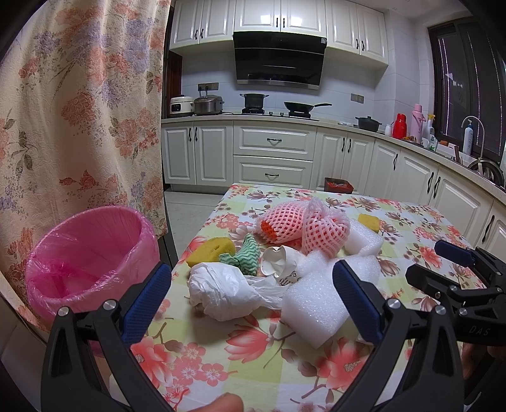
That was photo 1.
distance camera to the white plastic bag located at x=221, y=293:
0.6 ft
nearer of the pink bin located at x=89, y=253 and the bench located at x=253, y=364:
The bench
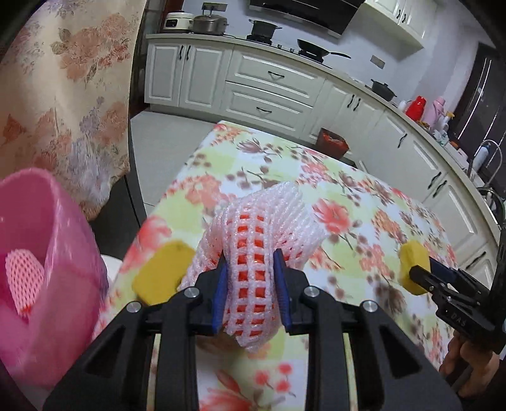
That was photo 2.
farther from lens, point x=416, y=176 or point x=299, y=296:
Point x=416, y=176
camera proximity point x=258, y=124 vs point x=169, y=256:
Point x=169, y=256
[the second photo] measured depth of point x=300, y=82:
4.1 ft
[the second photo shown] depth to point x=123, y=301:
0.5 ft
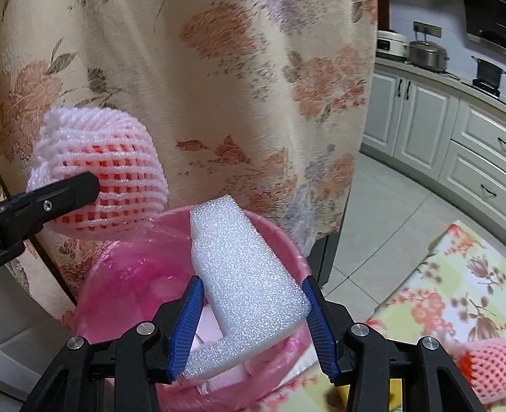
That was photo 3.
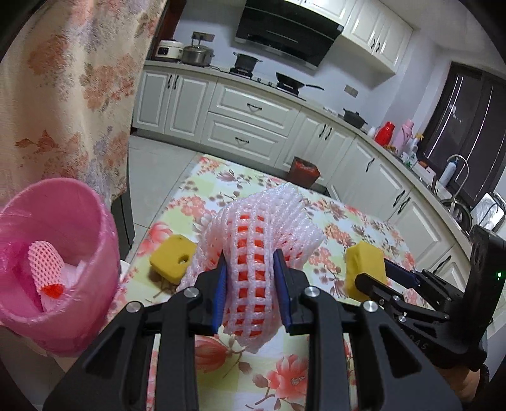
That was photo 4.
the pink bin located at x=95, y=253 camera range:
0.5 ft
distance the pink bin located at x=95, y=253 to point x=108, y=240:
0.1 ft
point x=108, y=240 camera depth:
0.6 ft
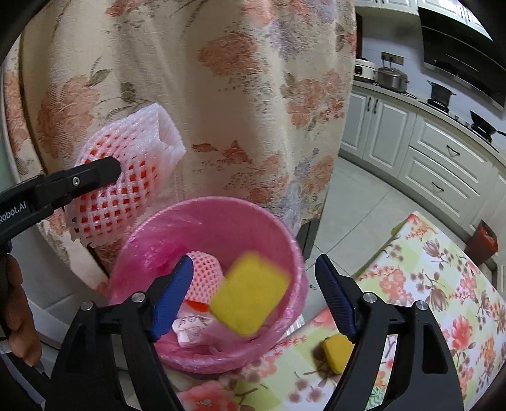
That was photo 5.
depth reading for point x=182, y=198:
1.0 ft
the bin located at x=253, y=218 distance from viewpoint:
0.9 ft
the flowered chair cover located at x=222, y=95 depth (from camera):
0.8 ft
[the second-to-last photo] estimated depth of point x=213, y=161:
1.7 ft
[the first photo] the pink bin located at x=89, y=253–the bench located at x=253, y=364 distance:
1.2 ft
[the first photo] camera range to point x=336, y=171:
5.5 ft
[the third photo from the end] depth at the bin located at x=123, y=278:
0.9 ft
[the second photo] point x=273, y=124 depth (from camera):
5.0 ft
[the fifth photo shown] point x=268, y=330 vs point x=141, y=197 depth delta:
0.1 ft
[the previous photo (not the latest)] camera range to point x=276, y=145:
5.5 ft
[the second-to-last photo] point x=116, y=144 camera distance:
1.5 ft
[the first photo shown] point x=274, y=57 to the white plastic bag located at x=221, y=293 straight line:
6.9 ft
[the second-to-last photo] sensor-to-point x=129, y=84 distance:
1.3 ft
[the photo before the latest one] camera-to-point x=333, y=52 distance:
4.8 ft
